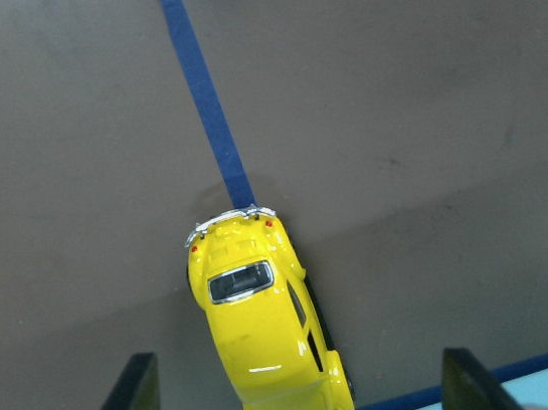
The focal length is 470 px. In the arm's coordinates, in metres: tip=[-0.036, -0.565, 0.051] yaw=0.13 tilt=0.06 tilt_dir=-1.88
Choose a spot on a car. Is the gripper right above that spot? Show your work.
Car: pixel (265, 329)
Spot straight below the gripper: (294, 333)
Gap right in the picture ≈ -0.011 m
Gap up in the picture ≈ 0.002 m
Picture right, in the arm's axes = (cos(yaw), sin(yaw)) = (cos(0.13), sin(0.13)) = (0.992, 0.130)
Picture up, in the arm's axes = (-sin(yaw), cos(yaw)) = (-0.130, 0.992)
Move = gap right × picture right + gap up × picture up = -0.011 × (0.992, 0.130) + 0.002 × (-0.130, 0.992) = (-0.011, 0.001) m
Target = tip + move = (-0.036, -0.565) + (-0.011, 0.001) = (-0.047, -0.564) m
Length of the move = √((-0.011)² + 0.001²) = 0.011 m
Lined up (within 0.02 m)? 0.011 < 0.02, so yes
